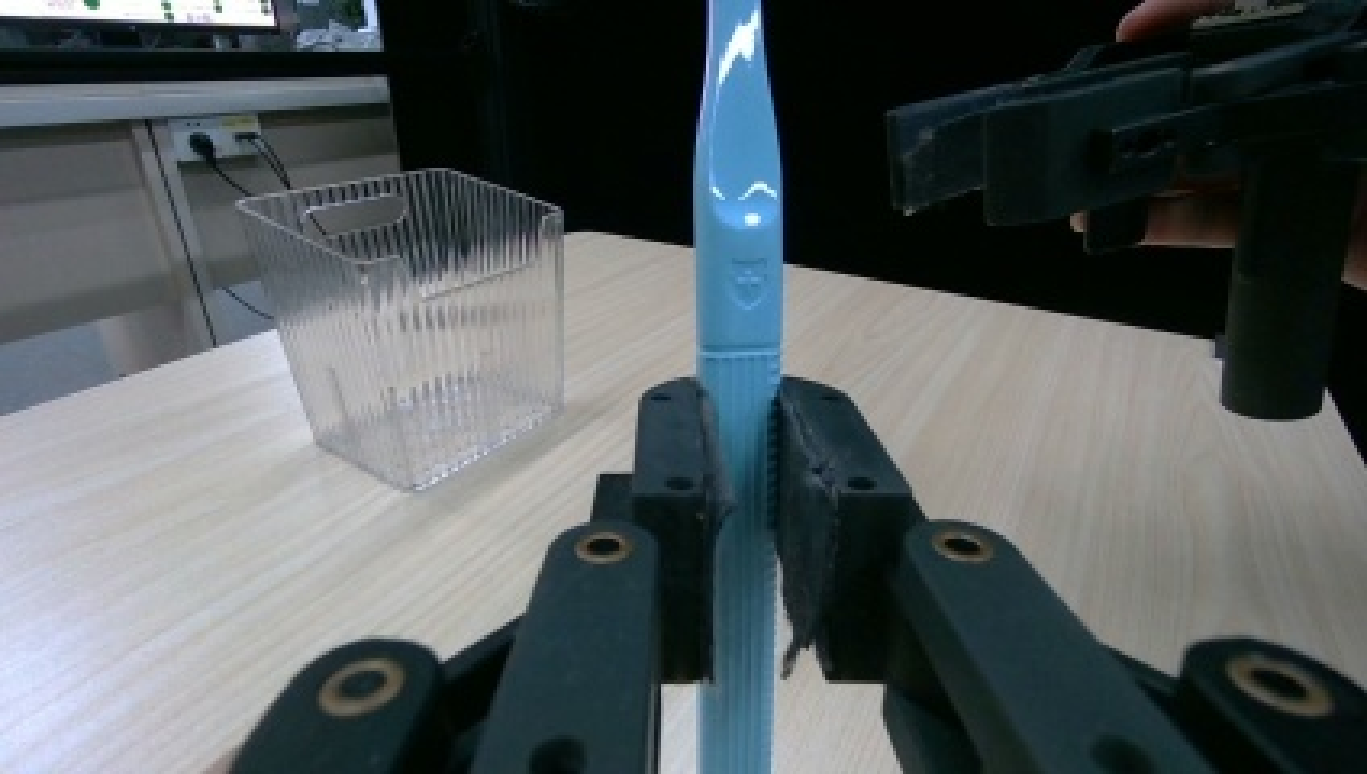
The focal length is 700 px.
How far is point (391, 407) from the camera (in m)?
0.28
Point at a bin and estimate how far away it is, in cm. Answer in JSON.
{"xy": [407, 324], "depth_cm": 27.0}
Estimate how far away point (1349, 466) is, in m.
0.34
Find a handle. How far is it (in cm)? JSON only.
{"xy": [736, 401], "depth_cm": 8.8}
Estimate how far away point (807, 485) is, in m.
0.08
